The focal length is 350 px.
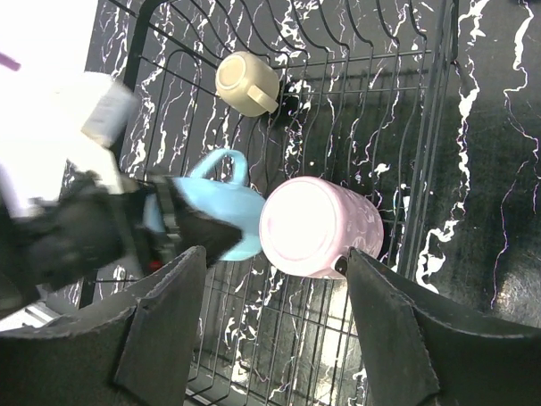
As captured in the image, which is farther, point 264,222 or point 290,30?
point 290,30

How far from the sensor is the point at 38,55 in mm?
688

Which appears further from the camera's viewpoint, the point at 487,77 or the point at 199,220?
the point at 487,77

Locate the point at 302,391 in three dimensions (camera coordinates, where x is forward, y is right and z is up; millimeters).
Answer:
(379, 35, -208)

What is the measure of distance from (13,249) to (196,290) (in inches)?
4.87

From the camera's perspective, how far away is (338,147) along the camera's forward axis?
39.7cm

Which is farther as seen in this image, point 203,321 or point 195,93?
point 195,93

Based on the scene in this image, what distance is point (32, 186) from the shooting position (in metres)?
0.691

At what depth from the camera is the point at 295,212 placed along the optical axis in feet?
0.953

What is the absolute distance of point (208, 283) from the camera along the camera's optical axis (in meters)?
0.473

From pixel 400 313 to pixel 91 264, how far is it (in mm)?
220

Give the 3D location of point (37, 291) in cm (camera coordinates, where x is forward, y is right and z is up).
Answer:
(21.9, -14.6, -5.5)

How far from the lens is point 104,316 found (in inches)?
3.04

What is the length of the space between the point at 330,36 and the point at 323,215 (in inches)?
10.06

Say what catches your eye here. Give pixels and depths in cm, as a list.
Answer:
- blue cup [216, 198]: 30.2 cm
- pink cup [320, 227]: 27.6 cm
- olive-grey mug [245, 84]: 38.7 cm

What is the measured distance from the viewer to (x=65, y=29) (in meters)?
0.722

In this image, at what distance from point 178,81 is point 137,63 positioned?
0.586 ft

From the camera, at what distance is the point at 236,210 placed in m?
0.310
